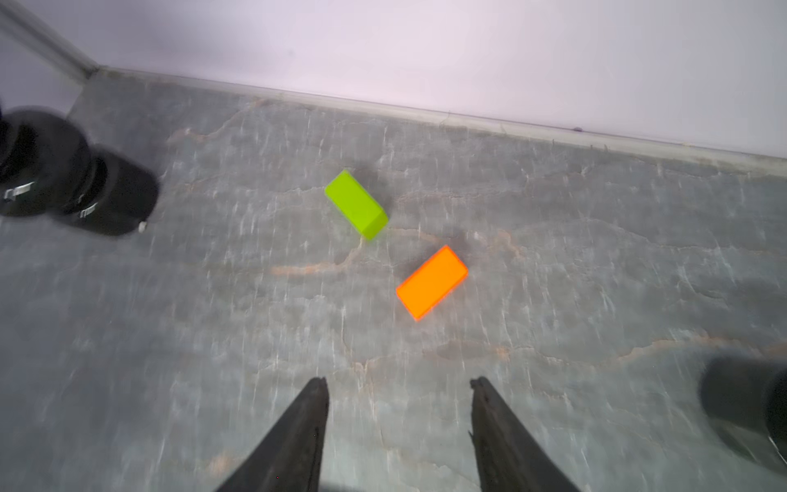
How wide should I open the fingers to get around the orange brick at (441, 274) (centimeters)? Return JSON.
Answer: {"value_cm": 3.1}
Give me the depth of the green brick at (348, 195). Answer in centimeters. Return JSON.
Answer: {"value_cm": 27.2}
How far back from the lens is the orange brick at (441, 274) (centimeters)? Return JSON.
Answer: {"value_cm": 24.2}
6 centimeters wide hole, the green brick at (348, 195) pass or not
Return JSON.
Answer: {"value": true}
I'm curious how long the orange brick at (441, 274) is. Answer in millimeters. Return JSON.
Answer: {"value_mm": 60}
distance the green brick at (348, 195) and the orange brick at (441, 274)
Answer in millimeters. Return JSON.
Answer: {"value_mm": 114}
